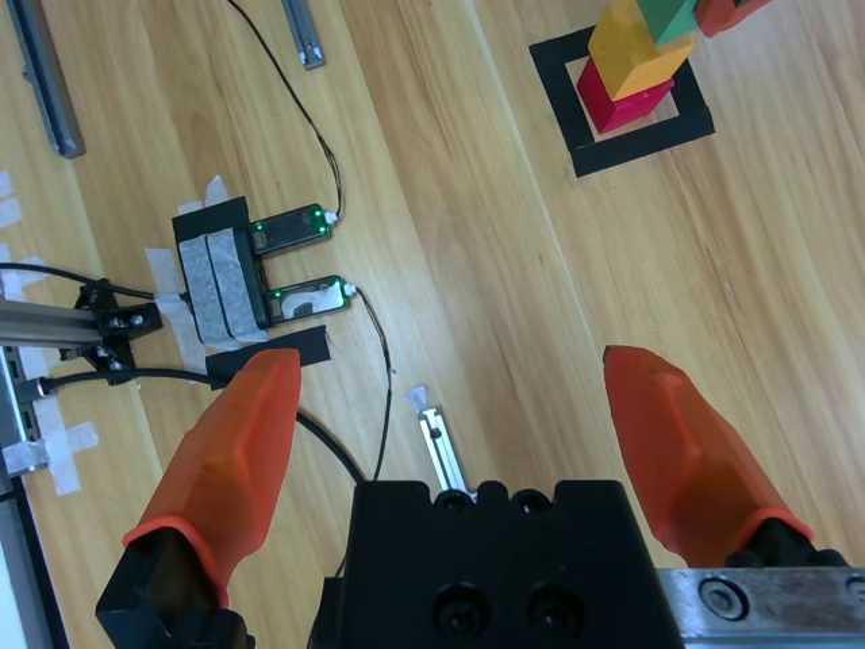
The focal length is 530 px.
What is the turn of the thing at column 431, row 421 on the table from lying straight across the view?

approximately 69 degrees

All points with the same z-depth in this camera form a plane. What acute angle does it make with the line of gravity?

approximately 86 degrees

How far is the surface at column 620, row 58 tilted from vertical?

approximately 4 degrees

